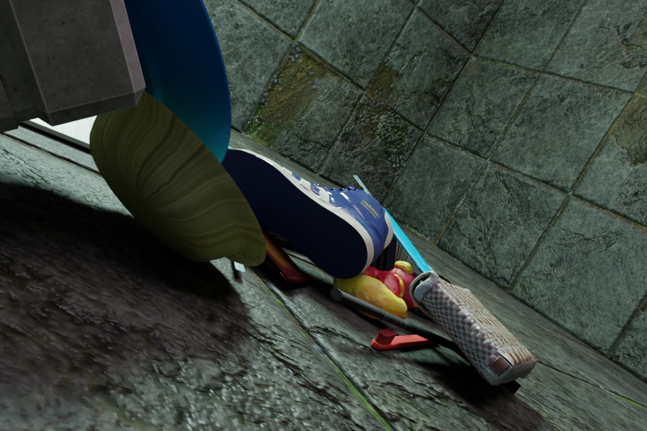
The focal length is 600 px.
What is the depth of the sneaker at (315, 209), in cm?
70.1
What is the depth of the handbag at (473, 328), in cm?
63.9
